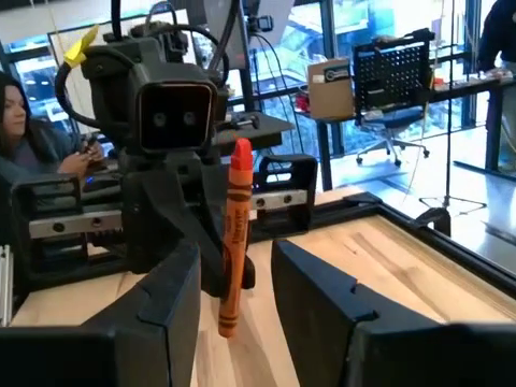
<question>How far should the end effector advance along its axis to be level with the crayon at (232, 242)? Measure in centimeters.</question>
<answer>Around 1.8 cm</answer>
